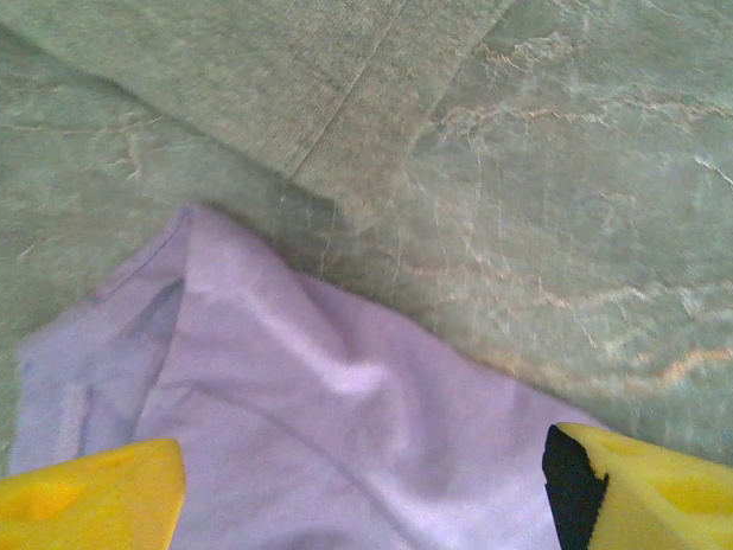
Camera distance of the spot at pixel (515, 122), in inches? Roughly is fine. about 7 in
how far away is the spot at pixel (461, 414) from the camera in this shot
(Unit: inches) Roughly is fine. about 7 in
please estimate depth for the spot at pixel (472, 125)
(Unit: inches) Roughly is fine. about 7 in
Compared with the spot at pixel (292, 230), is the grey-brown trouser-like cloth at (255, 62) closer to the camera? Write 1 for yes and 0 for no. 1
